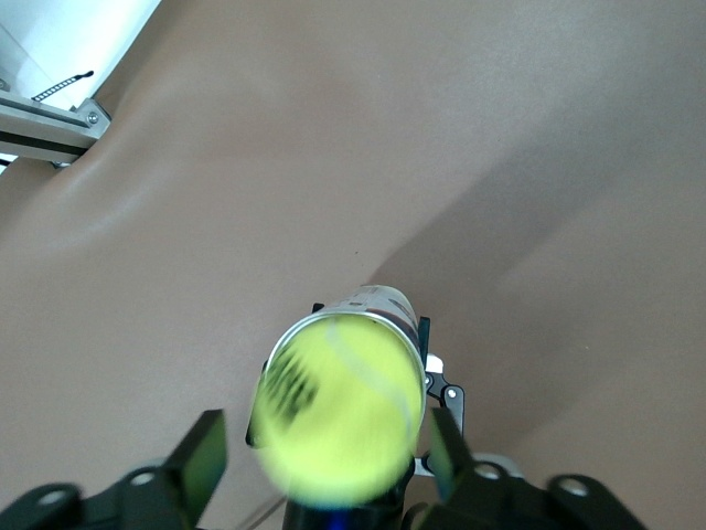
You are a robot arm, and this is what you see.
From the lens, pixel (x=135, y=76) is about 0.42 m away.
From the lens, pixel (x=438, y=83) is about 0.39 m away.
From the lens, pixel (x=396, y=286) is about 0.41 m away.
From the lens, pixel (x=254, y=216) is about 0.42 m away.
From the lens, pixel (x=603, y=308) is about 0.39 m away.
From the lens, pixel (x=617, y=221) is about 0.38 m away.
